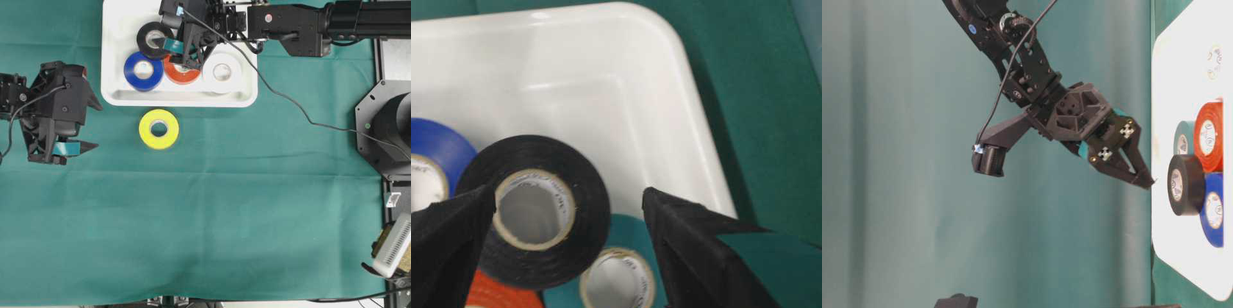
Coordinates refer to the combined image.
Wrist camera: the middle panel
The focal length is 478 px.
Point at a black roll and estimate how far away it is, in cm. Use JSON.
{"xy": [536, 214], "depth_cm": 24.9}
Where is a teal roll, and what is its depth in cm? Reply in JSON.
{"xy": [620, 284], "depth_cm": 24.5}
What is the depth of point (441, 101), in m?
0.258
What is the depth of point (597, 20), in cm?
24.3
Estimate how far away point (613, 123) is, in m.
0.274
